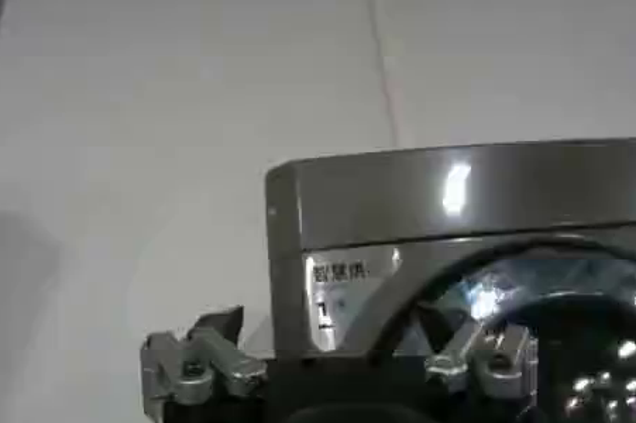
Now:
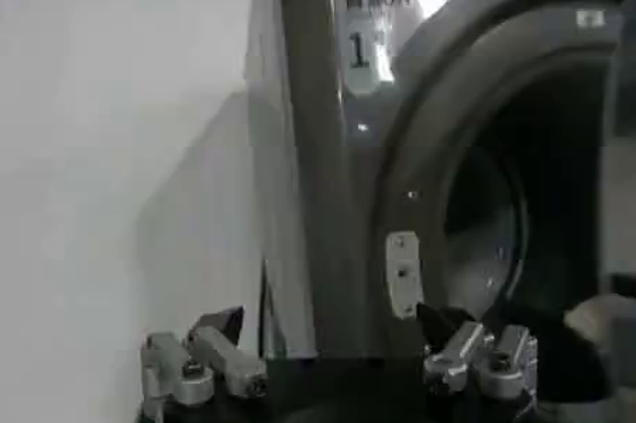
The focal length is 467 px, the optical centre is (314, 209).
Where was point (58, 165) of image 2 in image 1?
[113, 381]
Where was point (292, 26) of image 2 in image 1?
[278, 293]
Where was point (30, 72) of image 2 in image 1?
[105, 299]
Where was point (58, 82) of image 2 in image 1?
[125, 307]
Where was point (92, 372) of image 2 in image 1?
out of view
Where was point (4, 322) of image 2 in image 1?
out of view
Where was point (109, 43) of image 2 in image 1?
[170, 273]
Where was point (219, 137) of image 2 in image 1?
[256, 354]
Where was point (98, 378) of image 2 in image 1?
out of view
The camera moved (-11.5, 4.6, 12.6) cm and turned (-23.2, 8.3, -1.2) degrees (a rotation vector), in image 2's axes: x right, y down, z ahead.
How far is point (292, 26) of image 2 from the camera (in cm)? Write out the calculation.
In image 1: (278, 293)
Lens distortion: small
Without the rotation = (278, 293) rotated by (23.2, -8.3, 1.2) degrees = (207, 99)
Disparity in x = 207 - 292 = -85 px
Pixels from centre = 207 - 314 = -107 px
Depth = (focal length · move right - pixels from centre · move ahead) / disparity = (467 · (-11.5) - (-107) · 12.6) / (-85) = (-5370.5 - (-1348.2)) / (-85) = -4022.3 / (-85) = 47.3 cm
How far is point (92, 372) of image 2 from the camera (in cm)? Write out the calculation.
In image 1: out of view, so can't triangulate
Depth by eye ≈ 111.9 cm
